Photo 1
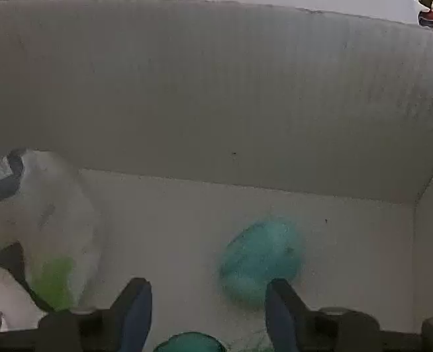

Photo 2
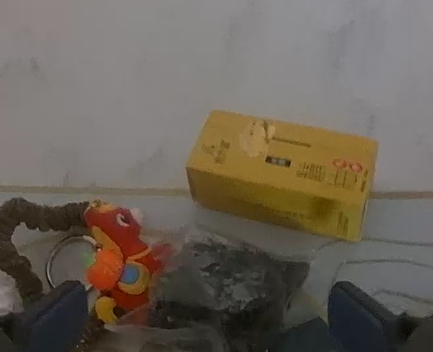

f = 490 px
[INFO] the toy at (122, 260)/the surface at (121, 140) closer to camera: toy at (122, 260)
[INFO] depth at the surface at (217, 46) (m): 0.269
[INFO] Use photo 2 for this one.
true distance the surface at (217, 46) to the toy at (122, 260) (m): 0.140
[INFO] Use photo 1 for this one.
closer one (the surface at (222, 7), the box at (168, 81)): surface at (222, 7)
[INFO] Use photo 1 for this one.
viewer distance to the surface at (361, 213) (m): 0.240
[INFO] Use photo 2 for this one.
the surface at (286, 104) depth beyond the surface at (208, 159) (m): 0.048
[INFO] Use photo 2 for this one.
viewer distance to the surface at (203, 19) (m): 0.284
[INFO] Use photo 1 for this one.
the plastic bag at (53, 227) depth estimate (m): 0.199
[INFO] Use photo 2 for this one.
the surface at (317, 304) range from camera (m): 0.182
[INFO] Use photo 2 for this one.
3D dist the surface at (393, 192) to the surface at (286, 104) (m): 0.069
